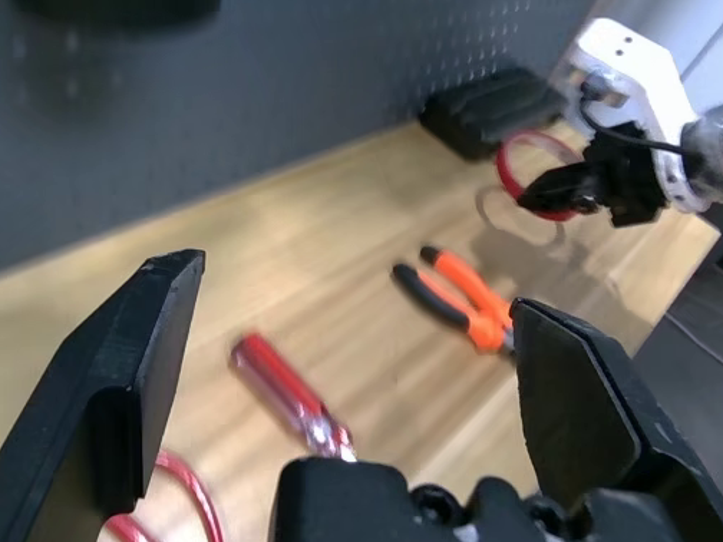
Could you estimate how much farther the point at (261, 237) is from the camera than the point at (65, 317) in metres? About 0.088 meters.
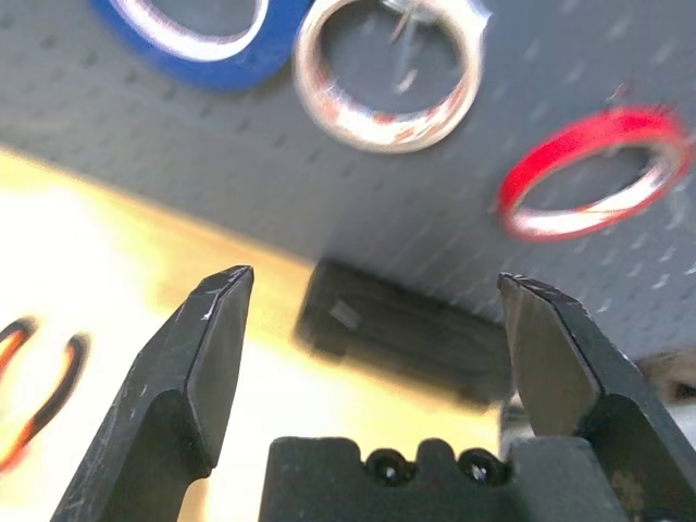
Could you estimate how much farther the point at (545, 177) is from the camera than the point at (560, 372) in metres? About 0.171 meters.
